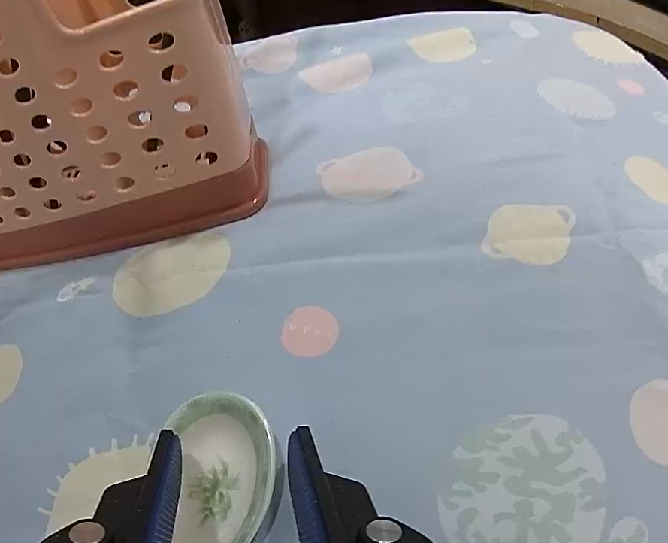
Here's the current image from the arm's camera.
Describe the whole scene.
A light blue cloth printed with planets and other pastel shapes covers a table. A pink basket with round holes stands at the upper left. At the bottom, two dark gripper fingers sit on either side of an oval white ceramic piece with a green rim and a green plant design.
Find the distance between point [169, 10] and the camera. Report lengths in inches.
5.3 inches
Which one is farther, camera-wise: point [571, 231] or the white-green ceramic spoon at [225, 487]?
Point [571, 231]
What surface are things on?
A table with a blue planet-print cloth
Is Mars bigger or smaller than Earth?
Smaller than Earth
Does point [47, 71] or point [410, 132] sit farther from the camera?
Point [410, 132]
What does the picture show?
A gripper is positioned around a white and green ceramic piece on a patterned blue cloth, with a pink perforated basket nearby.
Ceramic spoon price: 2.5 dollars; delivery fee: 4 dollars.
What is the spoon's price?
The spoon's price is 2.5 dollars.
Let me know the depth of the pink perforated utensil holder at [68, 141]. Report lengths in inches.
6.4 inches
